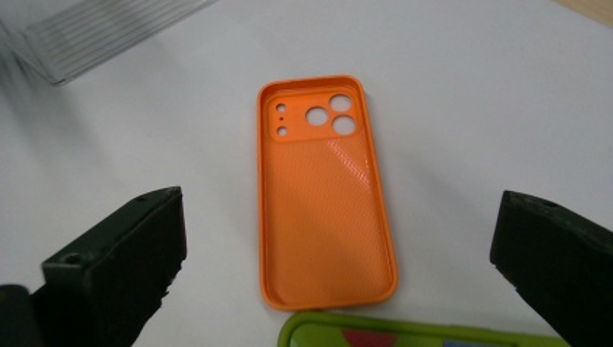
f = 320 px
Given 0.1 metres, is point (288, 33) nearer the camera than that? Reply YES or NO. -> NO
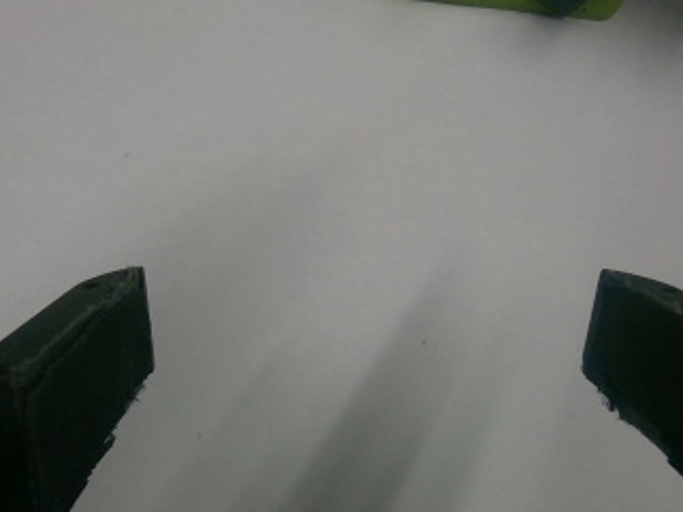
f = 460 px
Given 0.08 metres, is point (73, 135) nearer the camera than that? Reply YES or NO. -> NO
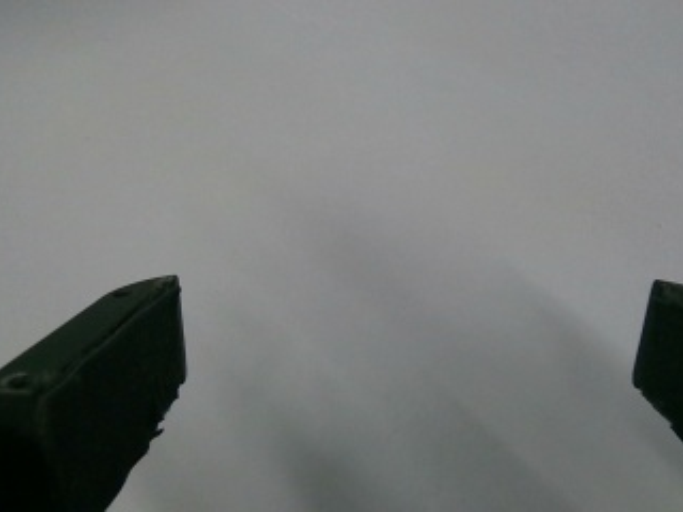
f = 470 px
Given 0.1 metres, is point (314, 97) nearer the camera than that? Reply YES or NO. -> NO
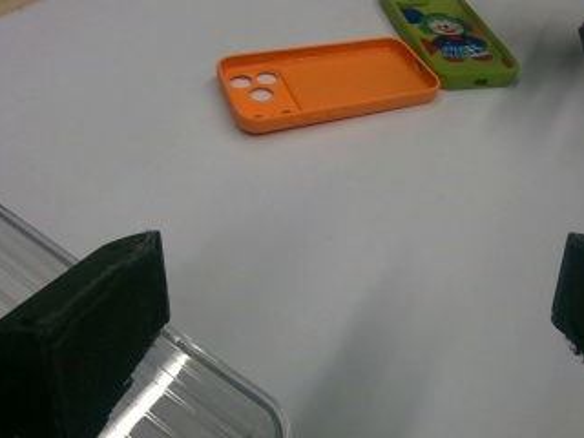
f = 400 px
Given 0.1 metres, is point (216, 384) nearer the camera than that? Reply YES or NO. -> NO
